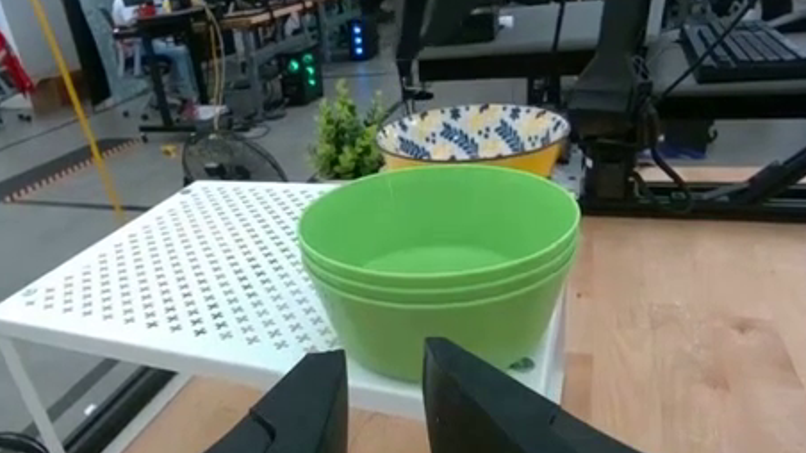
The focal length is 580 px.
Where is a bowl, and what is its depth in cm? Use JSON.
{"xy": [452, 225], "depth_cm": 31.2}
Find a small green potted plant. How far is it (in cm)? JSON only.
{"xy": [345, 152], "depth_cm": 72.3}
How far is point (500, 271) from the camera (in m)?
0.207
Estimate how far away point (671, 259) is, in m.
0.603
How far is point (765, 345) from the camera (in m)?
0.466
